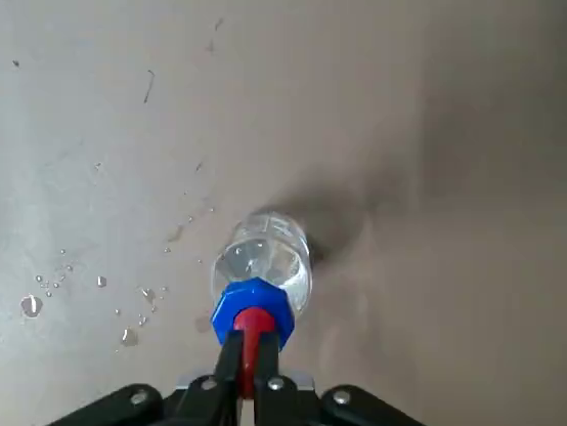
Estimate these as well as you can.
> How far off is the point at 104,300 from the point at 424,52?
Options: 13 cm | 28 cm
28 cm
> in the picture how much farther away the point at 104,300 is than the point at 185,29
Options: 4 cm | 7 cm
4 cm
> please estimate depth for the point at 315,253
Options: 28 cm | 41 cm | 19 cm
28 cm
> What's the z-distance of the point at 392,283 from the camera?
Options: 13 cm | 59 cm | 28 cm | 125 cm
28 cm
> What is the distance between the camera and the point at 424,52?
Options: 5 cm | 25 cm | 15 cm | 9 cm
25 cm
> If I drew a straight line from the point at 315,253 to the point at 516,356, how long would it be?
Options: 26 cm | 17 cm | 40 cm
17 cm
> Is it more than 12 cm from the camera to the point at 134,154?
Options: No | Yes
Yes
